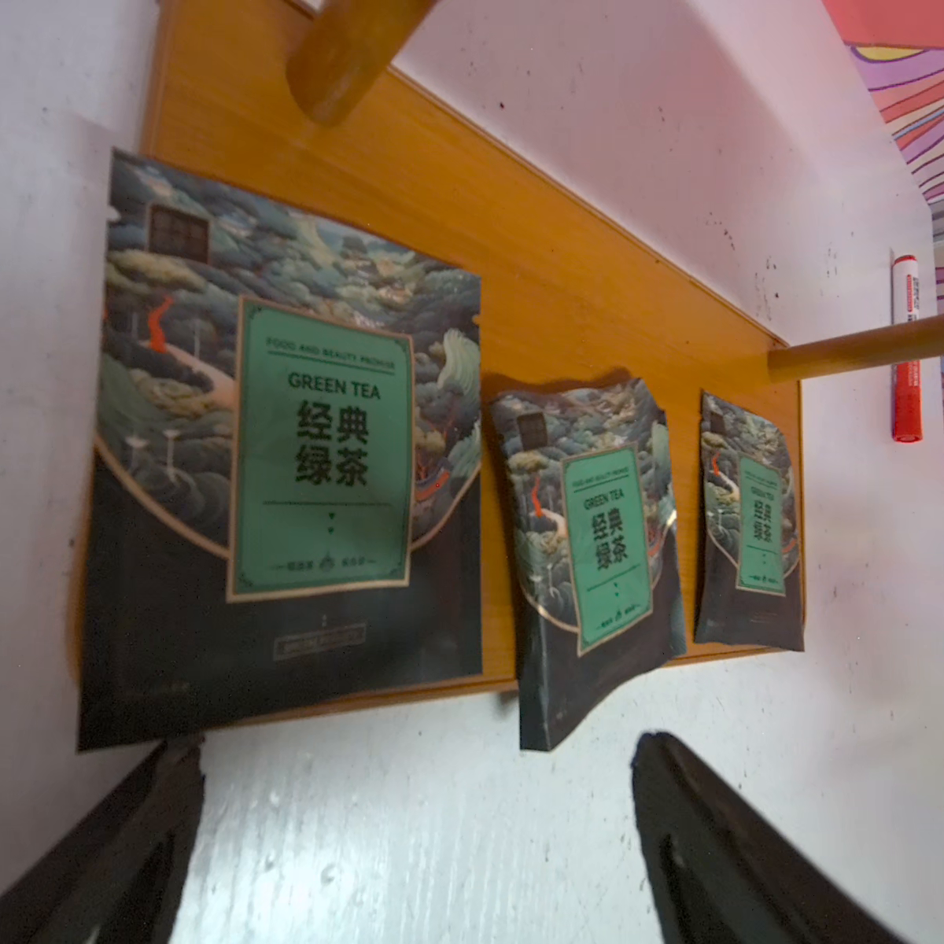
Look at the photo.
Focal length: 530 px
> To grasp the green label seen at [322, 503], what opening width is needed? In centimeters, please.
3.7 centimeters.
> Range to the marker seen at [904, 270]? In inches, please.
16.7 inches.
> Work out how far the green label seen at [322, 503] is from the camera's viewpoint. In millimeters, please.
101 millimeters.
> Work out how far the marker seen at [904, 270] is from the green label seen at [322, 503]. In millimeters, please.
544 millimeters.
